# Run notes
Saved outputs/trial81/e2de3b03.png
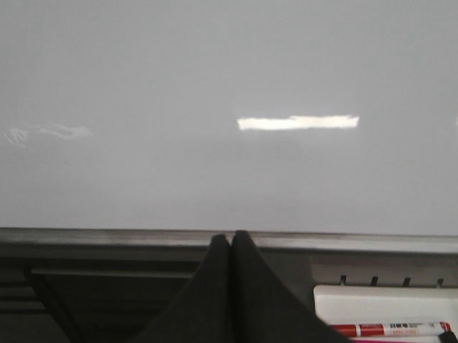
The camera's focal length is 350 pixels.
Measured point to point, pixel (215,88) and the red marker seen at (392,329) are 36.4 cm apart.
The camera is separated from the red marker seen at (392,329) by 44.4 cm.
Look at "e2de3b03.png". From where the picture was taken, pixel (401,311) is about 46.0 cm away.
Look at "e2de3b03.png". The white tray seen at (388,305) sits 46.6 cm from the camera.
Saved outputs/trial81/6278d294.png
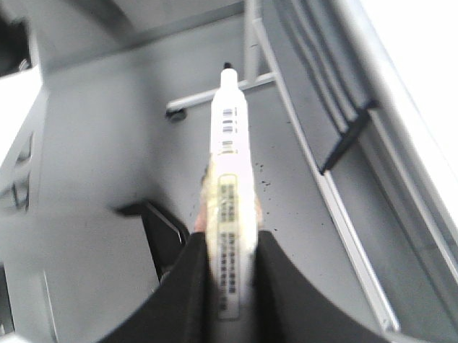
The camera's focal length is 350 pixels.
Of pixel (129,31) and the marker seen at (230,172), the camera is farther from pixel (129,31).
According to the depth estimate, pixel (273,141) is 117.3 cm from the camera.
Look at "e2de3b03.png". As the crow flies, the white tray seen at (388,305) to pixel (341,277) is 6.8 cm.
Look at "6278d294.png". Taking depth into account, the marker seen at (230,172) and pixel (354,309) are 103.0 cm apart.
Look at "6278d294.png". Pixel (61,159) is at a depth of 120.3 cm.
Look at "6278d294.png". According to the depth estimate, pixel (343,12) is 35.7 cm from the camera.
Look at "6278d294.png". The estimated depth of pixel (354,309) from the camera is 100.5 cm.
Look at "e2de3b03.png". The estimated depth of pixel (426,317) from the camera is 45.3 cm.
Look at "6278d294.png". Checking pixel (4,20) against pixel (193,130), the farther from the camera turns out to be pixel (193,130).
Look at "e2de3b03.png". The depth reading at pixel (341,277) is 47.4 cm.
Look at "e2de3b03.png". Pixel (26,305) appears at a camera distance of 57.1 cm.
